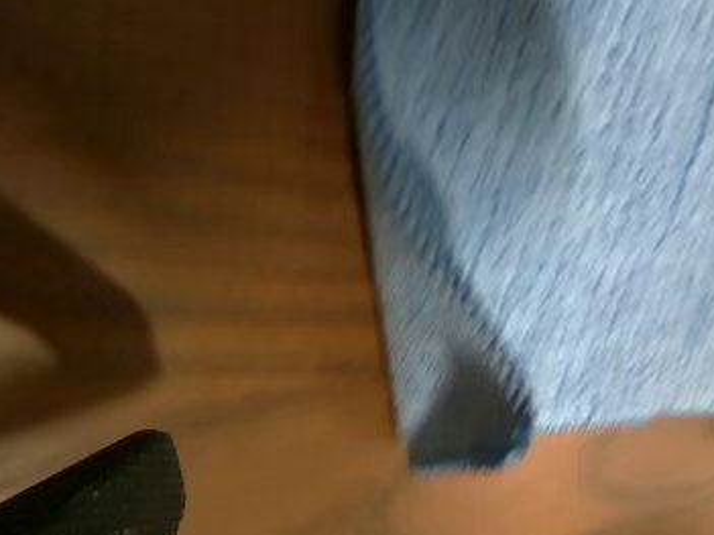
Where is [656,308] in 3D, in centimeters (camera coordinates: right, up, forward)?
(9.7, -1.4, 20.3)

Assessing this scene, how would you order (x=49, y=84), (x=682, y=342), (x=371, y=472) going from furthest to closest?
(x=682, y=342) > (x=371, y=472) > (x=49, y=84)

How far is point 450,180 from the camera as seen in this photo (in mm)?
136

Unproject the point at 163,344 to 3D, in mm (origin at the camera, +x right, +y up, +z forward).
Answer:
(-31, -12, 115)

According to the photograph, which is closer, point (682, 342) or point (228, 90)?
point (228, 90)

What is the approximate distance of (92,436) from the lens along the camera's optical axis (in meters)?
0.114

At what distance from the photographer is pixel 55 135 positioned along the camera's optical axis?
0.095 metres

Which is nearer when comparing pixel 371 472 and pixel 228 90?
pixel 228 90

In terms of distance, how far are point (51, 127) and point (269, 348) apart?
0.053 m

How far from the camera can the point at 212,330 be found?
0.119 metres

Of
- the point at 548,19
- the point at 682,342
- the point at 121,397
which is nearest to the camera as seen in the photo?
the point at 121,397

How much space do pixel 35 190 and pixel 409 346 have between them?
0.074m

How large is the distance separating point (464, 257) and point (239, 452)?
6.1cm

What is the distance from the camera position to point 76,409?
111 mm

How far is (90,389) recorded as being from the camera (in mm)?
111

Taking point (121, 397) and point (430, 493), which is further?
point (430, 493)

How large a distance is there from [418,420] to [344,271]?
0.131ft

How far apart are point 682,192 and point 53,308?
0.546 feet

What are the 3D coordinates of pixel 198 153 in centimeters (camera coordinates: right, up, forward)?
(-2.4, 1.8, 10.6)

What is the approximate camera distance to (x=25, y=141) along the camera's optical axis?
9.3cm

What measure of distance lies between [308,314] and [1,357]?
1.90 inches

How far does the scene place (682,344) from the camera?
8.78 inches

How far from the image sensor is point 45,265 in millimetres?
101
